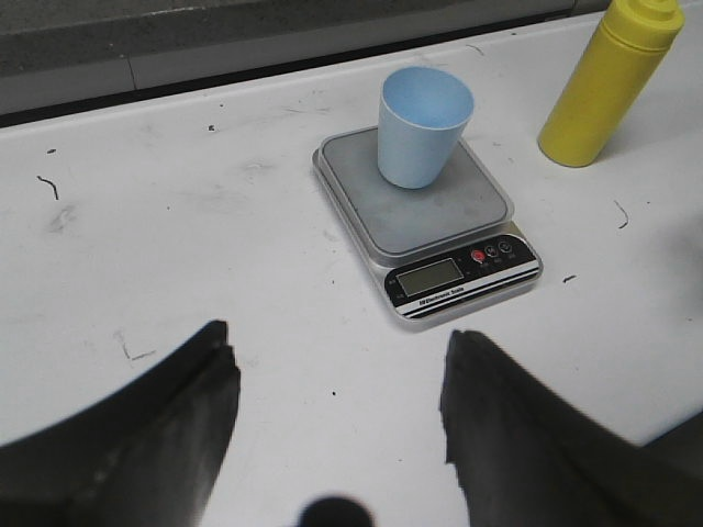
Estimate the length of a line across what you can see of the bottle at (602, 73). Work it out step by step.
Real size ≈ 5.9 cm
Edge pixels: (580, 60), (637, 94)
Apparent size = √((637 - 580)² + (94 - 60)²) = 66 px
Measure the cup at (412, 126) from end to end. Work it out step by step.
Real size ≈ 10.0 cm
Edge pixels: (387, 179), (441, 70)
Apparent size = √((441 - 387)² + (179 - 70)²) = 122 px
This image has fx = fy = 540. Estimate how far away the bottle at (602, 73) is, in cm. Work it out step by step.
Depth = focal length · real size / apparent size = 540 · 5.9 / 66 = 48.3 cm
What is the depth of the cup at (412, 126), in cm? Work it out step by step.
Depth = focal length · real size / apparent size = 540 · 10.0 / 122 = 44.3 cm
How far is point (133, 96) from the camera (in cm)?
56.3
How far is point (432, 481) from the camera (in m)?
0.374
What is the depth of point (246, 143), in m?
0.540
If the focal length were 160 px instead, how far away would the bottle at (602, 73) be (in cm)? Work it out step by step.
Depth = focal length · real size / apparent size = 160 · 5.9 / 66 = 14.3 cm
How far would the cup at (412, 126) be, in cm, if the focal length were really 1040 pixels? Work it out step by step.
Depth = focal length · real size / apparent size = 1040 · 10.0 / 122 = 85.2 cm
